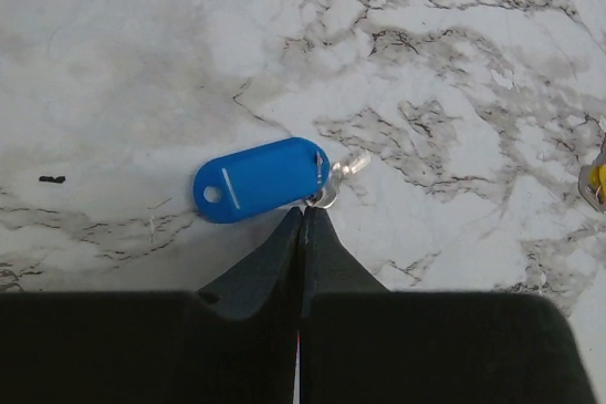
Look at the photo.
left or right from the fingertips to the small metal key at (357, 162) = Right.
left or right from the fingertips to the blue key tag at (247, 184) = Left.
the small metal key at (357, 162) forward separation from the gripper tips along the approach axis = 2.8 cm.
